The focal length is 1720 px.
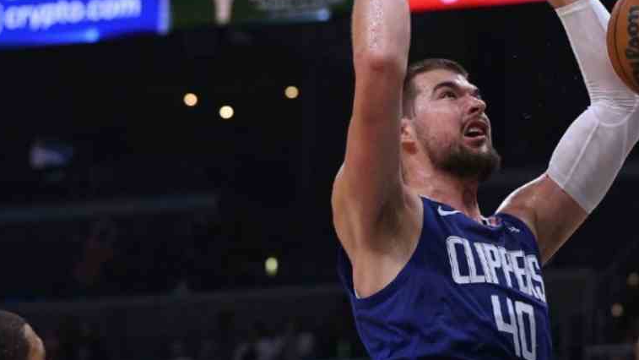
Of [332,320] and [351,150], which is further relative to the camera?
[332,320]

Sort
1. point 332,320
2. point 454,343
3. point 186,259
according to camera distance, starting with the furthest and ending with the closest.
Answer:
point 186,259 → point 332,320 → point 454,343

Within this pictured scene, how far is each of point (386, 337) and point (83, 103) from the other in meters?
21.2

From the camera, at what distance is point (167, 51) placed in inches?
777

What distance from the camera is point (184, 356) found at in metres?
19.0

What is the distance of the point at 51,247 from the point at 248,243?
3771 mm

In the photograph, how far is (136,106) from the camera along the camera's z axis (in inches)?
985

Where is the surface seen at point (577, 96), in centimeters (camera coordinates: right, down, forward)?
(181, -58, 1196)

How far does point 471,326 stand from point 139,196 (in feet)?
68.1

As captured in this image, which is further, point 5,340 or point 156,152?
point 156,152

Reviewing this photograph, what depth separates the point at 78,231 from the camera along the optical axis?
24530mm

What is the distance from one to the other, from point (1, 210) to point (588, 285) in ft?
33.8

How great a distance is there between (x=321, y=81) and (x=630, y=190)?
4.11 metres

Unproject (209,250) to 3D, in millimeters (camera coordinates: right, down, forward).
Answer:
(-1365, 880, 21635)

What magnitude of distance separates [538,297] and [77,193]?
21.3 meters

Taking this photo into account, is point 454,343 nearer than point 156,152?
Yes

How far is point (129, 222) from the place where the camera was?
79.3 feet

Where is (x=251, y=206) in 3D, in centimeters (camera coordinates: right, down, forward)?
(-89, 35, 2284)

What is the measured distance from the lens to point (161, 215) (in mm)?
23900

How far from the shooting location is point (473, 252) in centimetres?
406

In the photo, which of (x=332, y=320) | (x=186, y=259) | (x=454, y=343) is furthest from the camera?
(x=186, y=259)

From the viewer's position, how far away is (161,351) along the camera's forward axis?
811 inches

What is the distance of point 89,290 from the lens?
22.5 meters
